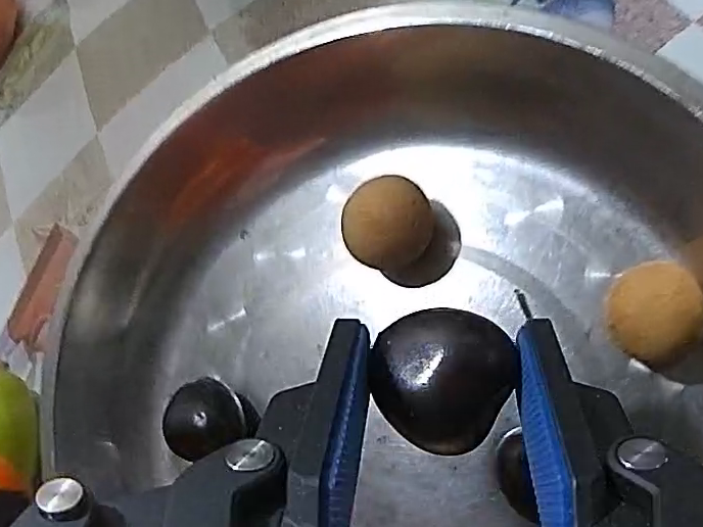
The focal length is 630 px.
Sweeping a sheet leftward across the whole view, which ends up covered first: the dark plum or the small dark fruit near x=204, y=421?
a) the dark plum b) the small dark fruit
a
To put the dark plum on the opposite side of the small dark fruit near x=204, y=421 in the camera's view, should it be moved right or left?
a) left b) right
a
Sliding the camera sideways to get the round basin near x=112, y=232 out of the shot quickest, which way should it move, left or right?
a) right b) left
a
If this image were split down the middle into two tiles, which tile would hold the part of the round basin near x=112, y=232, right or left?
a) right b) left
b
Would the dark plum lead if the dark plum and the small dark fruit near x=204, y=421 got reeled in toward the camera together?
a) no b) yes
b
